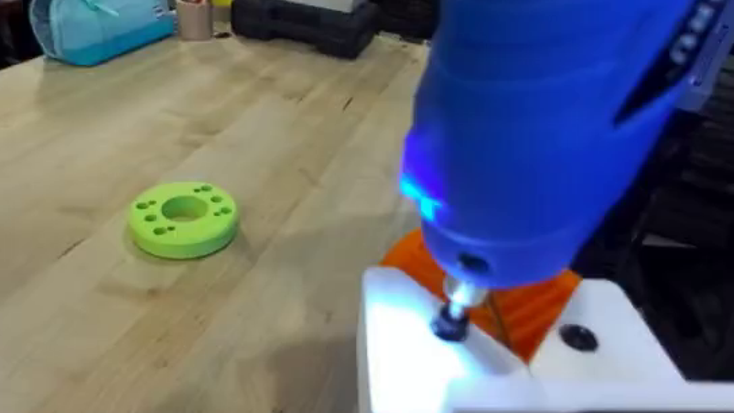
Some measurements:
Tell me by how much the teal pouch at (x=103, y=18) is farther from the camera than the point at (x=87, y=209). By about 10.4 inches.
Please compare the point at (x=16, y=83) and the point at (x=262, y=311) and say which is nearer to the camera. the point at (x=262, y=311)
From the camera's point of view, how much farther is the point at (x=235, y=20) than the point at (x=378, y=163)? Looks like 11.2 inches.
Are the camera and the point at (x=14, y=51) less than 44 inches apart? no
Camera-to-point at (x=76, y=320) range? I'd say 13.4 inches.
Estimate the distance that separates the teal pouch at (x=103, y=18) and the point at (x=16, y=83). ~6.2 inches
